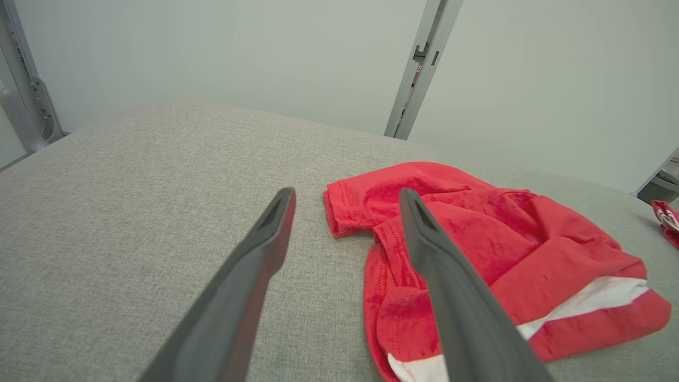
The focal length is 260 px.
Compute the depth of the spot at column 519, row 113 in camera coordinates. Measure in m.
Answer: 0.739 m or so.
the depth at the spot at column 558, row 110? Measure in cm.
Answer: About 73.4 cm.
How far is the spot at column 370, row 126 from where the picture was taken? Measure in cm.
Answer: Close to 75.5 cm.
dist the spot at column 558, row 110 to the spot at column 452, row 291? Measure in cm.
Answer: Approximately 93.7 cm.
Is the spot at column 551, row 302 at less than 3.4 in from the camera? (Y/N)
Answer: N
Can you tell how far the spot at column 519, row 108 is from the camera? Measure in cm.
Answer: That's 73.0 cm.
